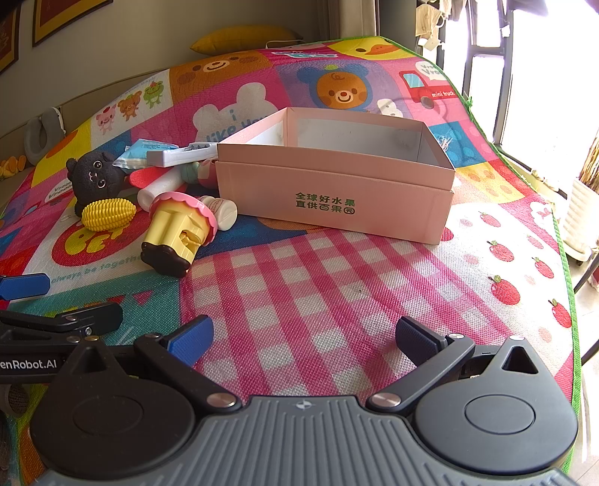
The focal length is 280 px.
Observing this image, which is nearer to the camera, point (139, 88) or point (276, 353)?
point (276, 353)

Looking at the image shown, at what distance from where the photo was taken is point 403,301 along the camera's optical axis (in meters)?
0.167

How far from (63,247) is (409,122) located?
44.7 centimetres

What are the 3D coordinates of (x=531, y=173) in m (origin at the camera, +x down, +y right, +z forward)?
(-0.597, 1.738, 1.537)

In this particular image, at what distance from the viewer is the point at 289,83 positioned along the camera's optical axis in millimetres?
413

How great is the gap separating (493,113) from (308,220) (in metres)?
2.897

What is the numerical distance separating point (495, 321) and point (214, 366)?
0.174 m

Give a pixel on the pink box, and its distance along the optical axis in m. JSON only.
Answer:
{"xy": [337, 187], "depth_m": 0.208}

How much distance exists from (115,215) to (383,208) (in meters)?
0.250

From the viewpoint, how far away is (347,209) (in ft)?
0.714

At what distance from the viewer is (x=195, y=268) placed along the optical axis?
19.6 cm

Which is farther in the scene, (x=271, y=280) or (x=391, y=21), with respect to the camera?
(x=391, y=21)

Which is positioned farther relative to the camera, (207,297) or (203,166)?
(203,166)

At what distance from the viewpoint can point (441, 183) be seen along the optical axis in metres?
0.185

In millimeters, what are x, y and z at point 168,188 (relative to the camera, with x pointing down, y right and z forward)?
(-69, -147, 273)

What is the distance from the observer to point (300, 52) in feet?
1.720

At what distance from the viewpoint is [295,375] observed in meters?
0.131

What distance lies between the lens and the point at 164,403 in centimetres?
5.0
